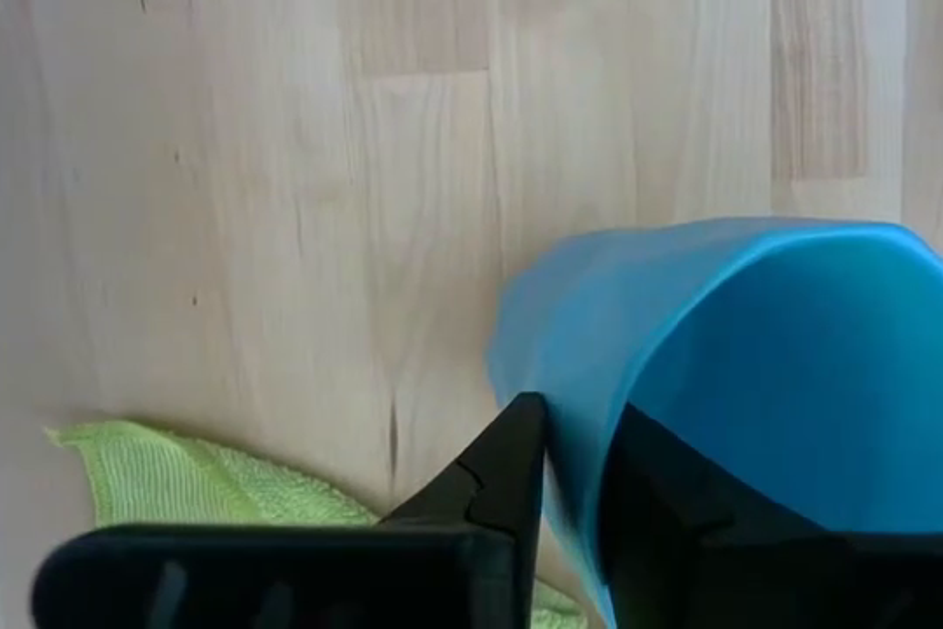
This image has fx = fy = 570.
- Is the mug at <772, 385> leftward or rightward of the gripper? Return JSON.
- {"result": "right"}
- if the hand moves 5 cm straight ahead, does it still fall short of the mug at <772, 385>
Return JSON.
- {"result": false}
